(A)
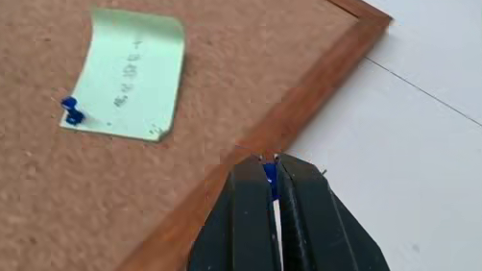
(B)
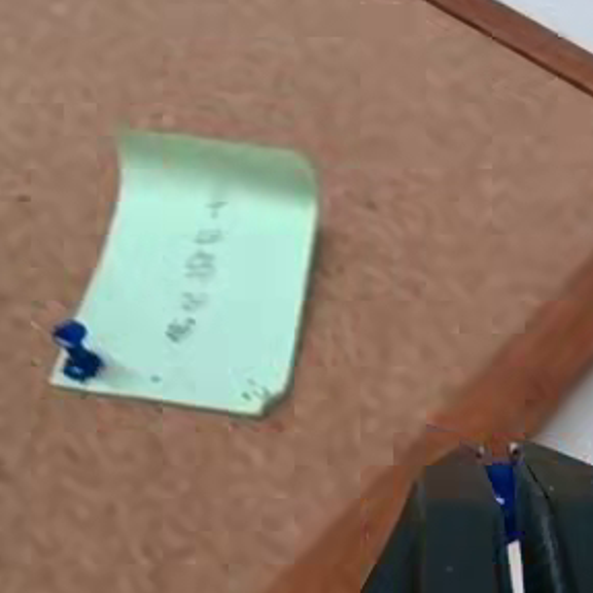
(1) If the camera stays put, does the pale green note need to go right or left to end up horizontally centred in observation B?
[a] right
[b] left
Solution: [a] right
